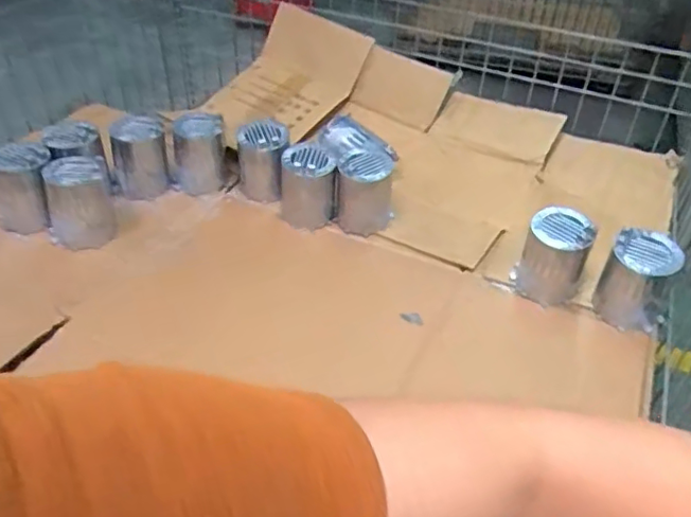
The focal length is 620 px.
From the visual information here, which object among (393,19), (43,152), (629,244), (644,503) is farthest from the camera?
(393,19)

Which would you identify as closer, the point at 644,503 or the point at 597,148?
the point at 644,503

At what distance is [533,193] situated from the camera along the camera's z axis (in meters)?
1.11

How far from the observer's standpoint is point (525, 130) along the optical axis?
4.008ft

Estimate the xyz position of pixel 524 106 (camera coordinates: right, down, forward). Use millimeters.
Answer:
(349, -297, 1210)

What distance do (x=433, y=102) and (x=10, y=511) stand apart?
3.812 feet

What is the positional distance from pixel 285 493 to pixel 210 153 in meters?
0.93

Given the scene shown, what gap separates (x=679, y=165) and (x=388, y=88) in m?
0.55

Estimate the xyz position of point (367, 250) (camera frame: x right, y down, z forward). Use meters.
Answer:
(0.035, -0.013, 1.003)

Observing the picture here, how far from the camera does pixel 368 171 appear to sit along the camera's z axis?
0.96m

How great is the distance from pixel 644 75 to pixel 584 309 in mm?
481

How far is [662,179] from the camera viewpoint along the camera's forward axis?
3.671ft

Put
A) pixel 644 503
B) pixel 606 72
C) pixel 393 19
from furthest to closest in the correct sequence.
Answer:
pixel 393 19 > pixel 606 72 > pixel 644 503

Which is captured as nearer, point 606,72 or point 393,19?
point 606,72

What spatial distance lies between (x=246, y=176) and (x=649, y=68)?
73.5cm

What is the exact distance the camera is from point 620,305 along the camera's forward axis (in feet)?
2.73

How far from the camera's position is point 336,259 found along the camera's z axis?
1.02 meters

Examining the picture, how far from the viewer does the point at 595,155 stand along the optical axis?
1.17m

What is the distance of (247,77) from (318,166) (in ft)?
1.59

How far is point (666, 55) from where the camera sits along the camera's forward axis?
106.7 cm

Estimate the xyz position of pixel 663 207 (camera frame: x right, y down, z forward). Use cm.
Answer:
(57.6, -9.3, 111.9)

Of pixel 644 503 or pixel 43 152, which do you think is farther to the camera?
pixel 43 152

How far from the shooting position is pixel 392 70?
4.038 feet
